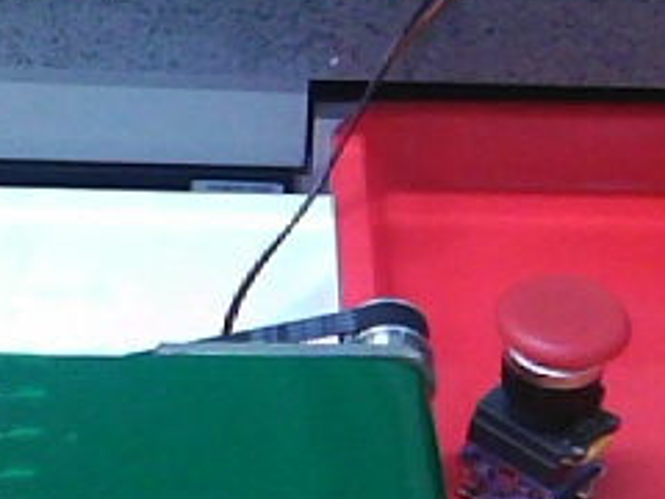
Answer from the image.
Q1. Is the large round red button narrow enough for a parallel gripper with a 6 cm stroke?
A1. Yes

Q2. Holding the camera still, in which sideways direction must the large round red button be moved to be centred in the image?
A2. Left

